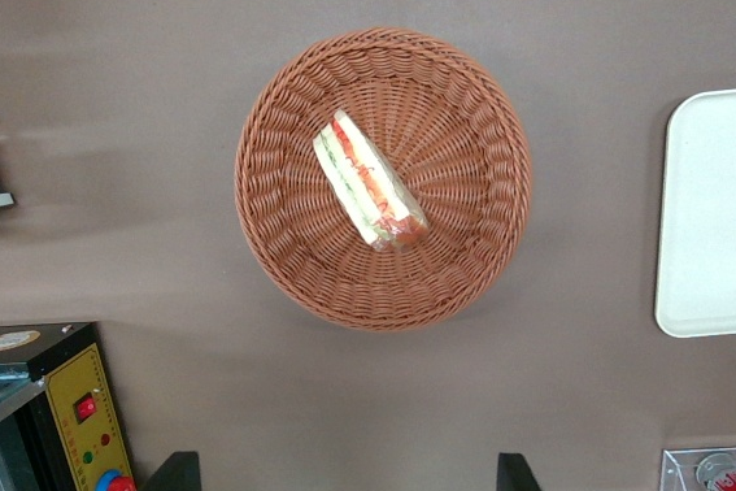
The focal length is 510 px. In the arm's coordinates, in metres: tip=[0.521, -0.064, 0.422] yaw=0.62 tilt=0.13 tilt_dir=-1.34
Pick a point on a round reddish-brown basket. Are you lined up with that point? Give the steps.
Round reddish-brown basket: at (434, 111)
Spot straight below the gripper: (395, 240)
Gap right in the image ≈ 0.041 m
Gap up in the image ≈ 0.134 m
Image right, in the arm's axes = (cos(yaw), sin(yaw)) = (cos(0.62), sin(0.62)) = (0.814, 0.581)
Image up, in the arm's axes = (-sin(yaw), cos(yaw)) = (-0.581, 0.814)
Move = gap right × image right + gap up × image up = 0.041 × (0.814, 0.581) + 0.134 × (-0.581, 0.814) = (-0.044, 0.133) m
Target = tip + move = (0.521, -0.064) + (-0.044, 0.133) = (0.477, 0.069) m
Length of the move = √((-0.044)² + 0.133²) = 0.140 m
Lined up (within 0.02 m)? 0.140 ≥ 0.02, so no
